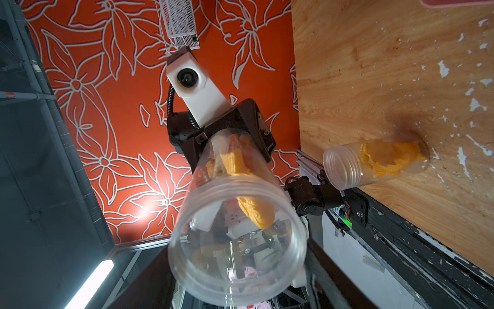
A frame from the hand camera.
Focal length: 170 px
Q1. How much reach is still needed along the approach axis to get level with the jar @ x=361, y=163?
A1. 0.155 metres

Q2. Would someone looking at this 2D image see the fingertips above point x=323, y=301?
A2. yes

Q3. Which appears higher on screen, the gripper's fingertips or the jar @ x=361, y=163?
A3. the jar @ x=361, y=163

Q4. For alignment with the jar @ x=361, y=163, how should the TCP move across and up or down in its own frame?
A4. 0.171 metres right; 0.040 metres down

